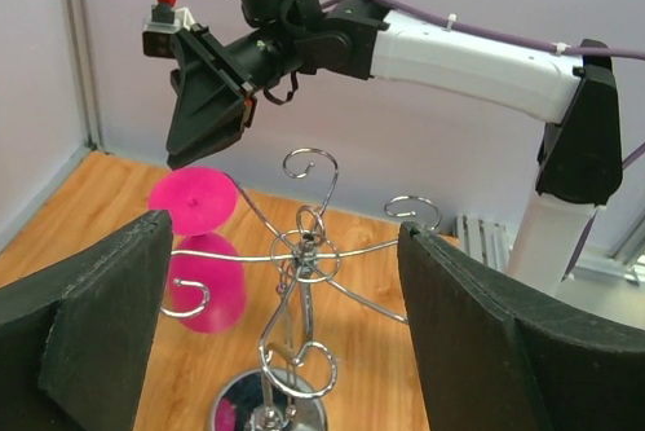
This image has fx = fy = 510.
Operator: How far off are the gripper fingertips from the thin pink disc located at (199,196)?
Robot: It measures 0.293 m.
